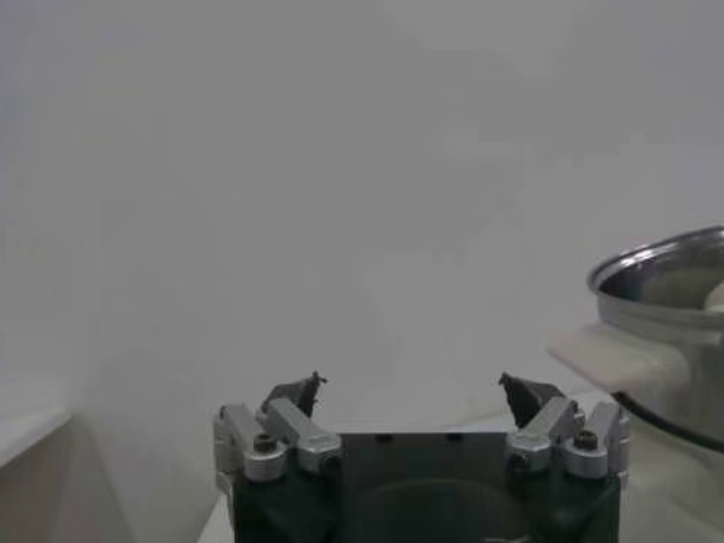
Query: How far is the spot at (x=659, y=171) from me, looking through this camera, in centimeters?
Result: The depth is 63.4 cm.
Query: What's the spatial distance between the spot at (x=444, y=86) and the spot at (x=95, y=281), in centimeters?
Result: About 51.6 cm apart.
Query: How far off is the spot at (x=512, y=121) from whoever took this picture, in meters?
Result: 0.621 m from the camera.
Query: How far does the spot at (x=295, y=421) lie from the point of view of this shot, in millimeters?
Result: Somewhere near 172 mm.
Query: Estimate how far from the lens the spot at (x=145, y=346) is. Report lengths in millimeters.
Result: That's 660 mm.
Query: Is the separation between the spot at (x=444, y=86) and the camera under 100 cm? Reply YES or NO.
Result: YES
